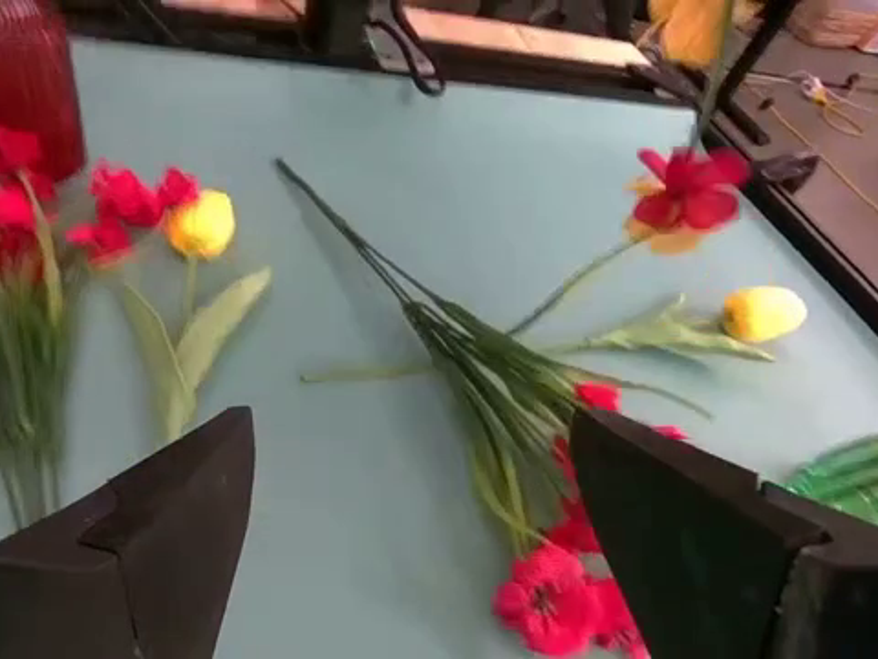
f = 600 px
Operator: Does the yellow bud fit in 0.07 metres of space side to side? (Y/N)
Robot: Y
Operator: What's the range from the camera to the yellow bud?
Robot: About 0.318 metres
